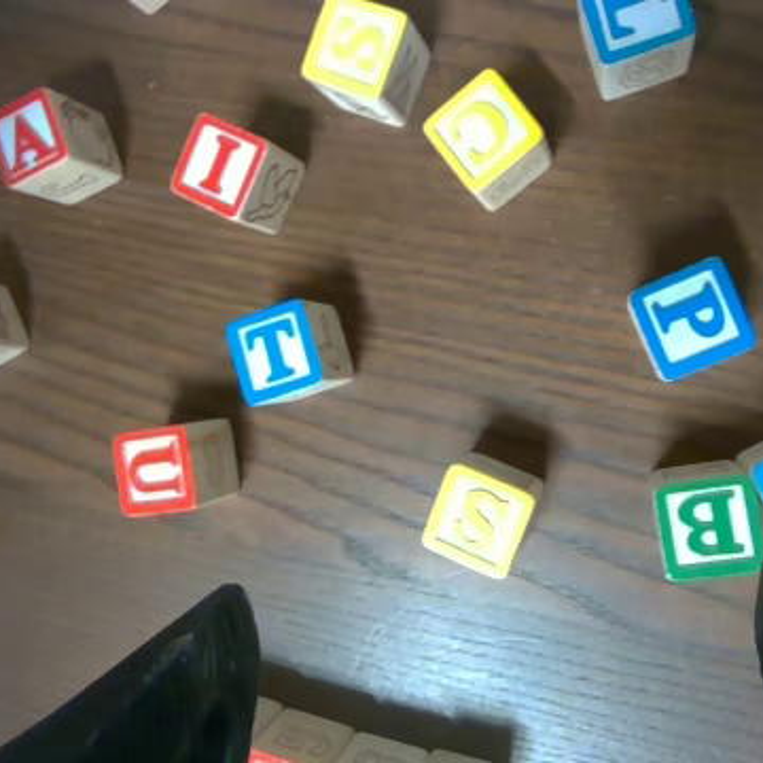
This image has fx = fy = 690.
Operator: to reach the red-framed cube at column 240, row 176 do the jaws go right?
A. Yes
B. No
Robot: B.
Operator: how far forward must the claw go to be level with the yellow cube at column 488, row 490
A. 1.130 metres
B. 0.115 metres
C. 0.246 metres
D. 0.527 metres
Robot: B.
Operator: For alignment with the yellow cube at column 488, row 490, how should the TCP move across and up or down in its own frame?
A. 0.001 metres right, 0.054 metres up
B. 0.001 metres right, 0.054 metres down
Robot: B.
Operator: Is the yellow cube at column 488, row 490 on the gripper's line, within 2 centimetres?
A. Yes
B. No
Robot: B.
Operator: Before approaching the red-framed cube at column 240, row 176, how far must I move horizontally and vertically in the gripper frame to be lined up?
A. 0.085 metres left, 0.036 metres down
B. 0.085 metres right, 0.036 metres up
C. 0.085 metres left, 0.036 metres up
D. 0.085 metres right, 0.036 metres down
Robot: C.
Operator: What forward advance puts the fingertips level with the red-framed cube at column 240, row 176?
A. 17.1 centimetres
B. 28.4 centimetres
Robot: A.
